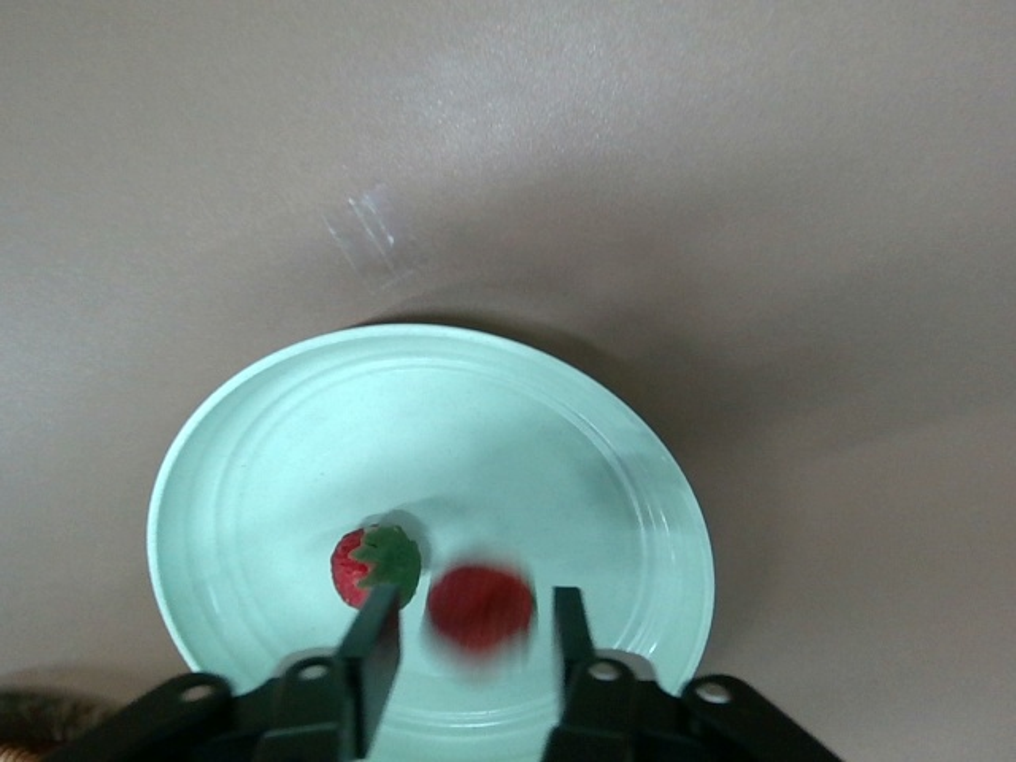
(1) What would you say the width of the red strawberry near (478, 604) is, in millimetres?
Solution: 30 millimetres
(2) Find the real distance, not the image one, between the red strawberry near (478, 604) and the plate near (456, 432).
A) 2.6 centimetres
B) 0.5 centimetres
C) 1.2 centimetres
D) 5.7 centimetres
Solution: D)
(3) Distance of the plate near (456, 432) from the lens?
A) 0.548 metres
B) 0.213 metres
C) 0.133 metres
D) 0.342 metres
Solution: B)
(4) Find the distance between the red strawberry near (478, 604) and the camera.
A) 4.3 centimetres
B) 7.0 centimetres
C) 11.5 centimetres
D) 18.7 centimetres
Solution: D)
